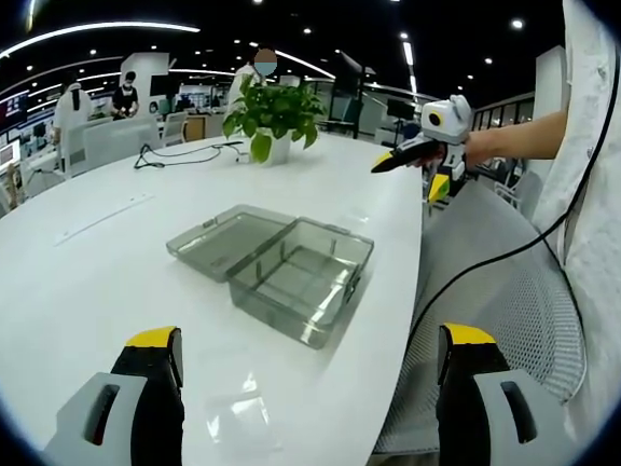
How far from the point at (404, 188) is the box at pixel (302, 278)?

roughly 579 millimetres

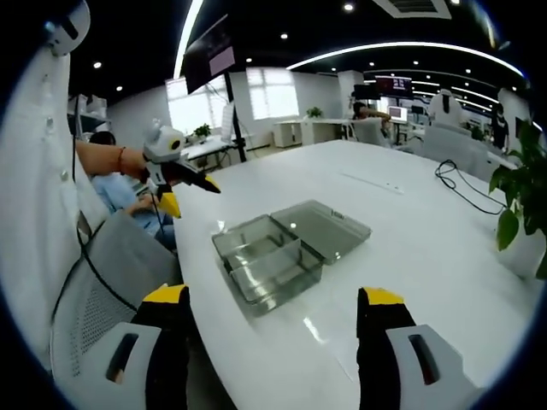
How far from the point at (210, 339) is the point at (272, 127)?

roughly 5596 millimetres

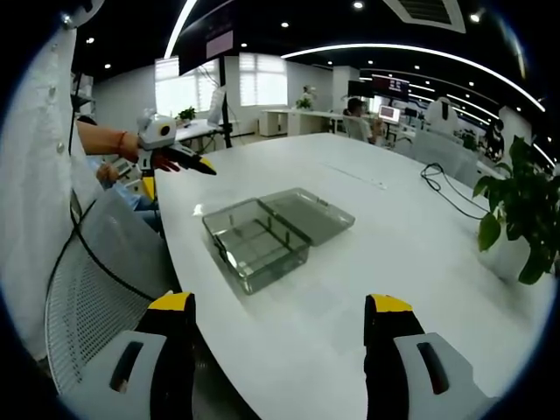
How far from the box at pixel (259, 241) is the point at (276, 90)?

roughly 5898 millimetres

